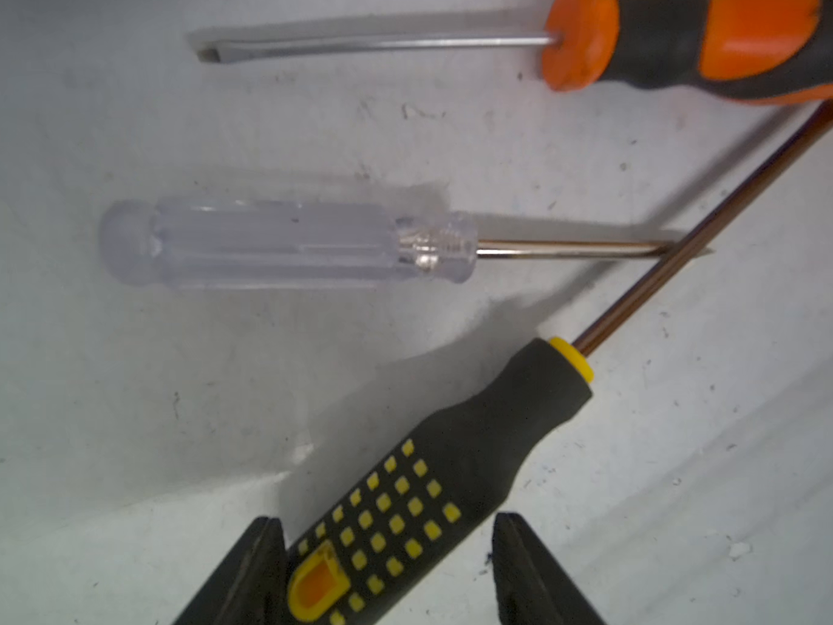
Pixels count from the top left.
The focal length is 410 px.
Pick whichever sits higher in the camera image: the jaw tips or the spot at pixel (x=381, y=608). the jaw tips
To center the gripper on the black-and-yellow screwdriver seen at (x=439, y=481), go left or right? right
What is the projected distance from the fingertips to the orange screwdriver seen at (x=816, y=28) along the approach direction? 2.8 cm
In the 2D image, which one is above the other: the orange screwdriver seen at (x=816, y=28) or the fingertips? the orange screwdriver seen at (x=816, y=28)
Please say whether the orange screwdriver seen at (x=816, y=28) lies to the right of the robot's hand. yes
